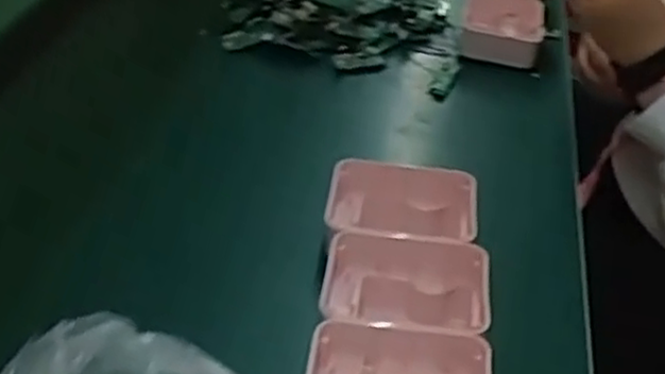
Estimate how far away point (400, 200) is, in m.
0.683
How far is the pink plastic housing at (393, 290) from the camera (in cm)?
64.1
